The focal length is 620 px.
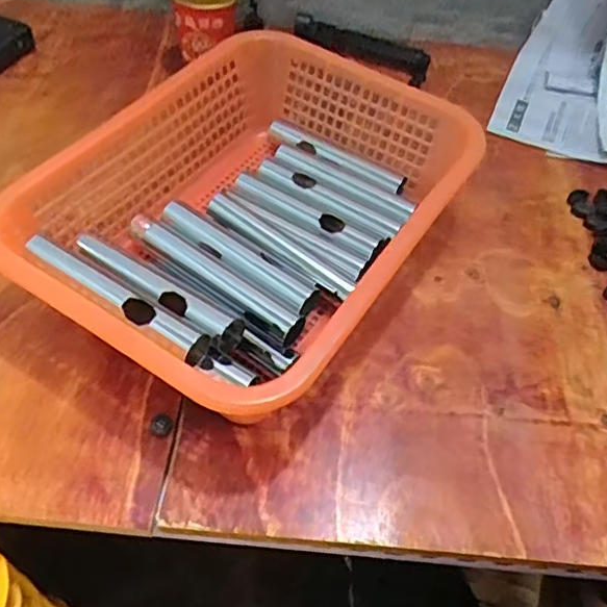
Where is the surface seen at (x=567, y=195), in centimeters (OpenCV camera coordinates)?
(25.0, -10.2, 58.7)

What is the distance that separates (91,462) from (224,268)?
163mm

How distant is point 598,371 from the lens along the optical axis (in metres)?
0.475

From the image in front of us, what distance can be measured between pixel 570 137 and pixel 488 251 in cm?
18.4

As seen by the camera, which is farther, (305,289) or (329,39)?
(329,39)

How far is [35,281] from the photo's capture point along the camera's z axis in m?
0.393

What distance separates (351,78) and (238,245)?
18.8 centimetres

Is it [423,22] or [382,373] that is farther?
[423,22]

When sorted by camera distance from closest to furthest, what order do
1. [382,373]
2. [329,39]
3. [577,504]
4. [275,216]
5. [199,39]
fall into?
[577,504], [382,373], [275,216], [199,39], [329,39]

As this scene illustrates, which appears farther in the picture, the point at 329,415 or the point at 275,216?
the point at 275,216

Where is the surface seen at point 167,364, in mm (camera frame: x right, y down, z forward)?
(-79, 36, 363)

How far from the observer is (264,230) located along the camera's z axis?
50.3 centimetres

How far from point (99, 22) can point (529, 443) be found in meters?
0.636

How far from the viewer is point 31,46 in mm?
686

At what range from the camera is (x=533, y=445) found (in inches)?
17.15

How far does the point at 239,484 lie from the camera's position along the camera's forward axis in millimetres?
411

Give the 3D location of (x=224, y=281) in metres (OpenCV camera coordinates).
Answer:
(-0.057, -0.016, 0.454)

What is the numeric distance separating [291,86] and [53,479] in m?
0.397

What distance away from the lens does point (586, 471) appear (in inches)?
16.74

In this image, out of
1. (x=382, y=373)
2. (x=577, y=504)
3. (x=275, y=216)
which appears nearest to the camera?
(x=577, y=504)

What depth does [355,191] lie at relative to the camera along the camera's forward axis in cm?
54.9

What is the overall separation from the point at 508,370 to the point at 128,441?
0.932 feet

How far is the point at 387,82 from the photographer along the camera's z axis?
0.530 metres
